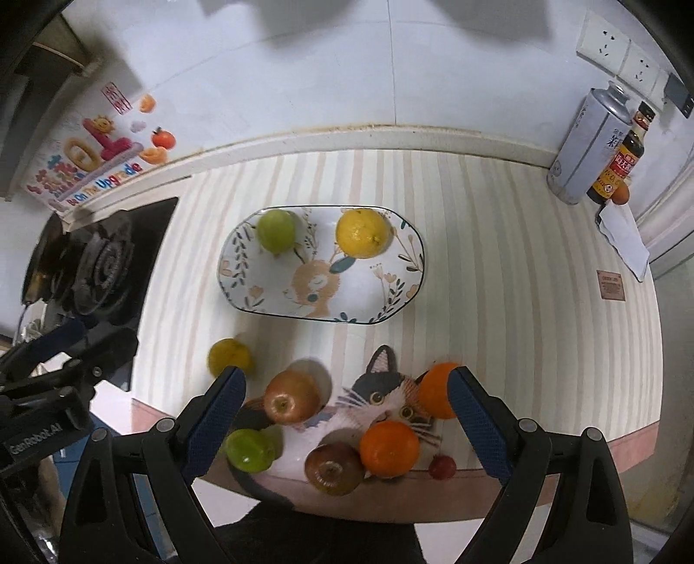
**Give me the range from the camera to the spot at (x=371, y=427). Measure in mm. A rough figure will do. Reply in plain English.**
287 mm from the camera.

**What is the depth value of the small red fruit seen at (x=441, y=468) (mm)? A rough figure will do. Reply in plain English.**
The depth is 239 mm.

**Find which of the spot at (x=319, y=216) and the cat-face mat seen at (x=387, y=395) lies farther from the camera. Reply in plain English.**
That would be the spot at (x=319, y=216).

**camera distance: the striped counter seen at (x=498, y=268) less than the spot at (x=211, y=273)?**
yes

**i need the depth for the oval plate seen at (x=268, y=300)
Measure in mm. A rough figure will do. Reply in plain English.**
I'd say 343 mm.

**is the spot at (x=272, y=360) more distant from the lens than the spot at (x=252, y=472)**
yes

**What's the depth to the spot at (x=365, y=329) (mm)? A rough figure will do. Reply in plain English.**
325 mm or so.

